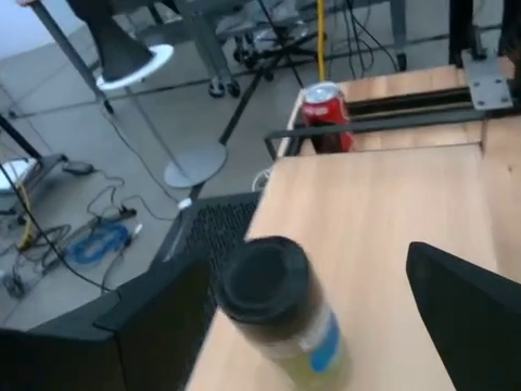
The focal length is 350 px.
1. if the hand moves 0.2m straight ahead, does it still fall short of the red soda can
yep
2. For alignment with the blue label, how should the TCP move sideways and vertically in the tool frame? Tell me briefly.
0.011m to the right and 0.081m down, roughly.
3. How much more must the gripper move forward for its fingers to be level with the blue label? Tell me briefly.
About 0.045m along the axis.
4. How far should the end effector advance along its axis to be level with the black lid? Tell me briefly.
Roughly 0.030m.
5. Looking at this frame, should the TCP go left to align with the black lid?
yep
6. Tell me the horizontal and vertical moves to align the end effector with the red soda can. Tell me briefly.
The move is 0.048m to the right and 0.009m up.
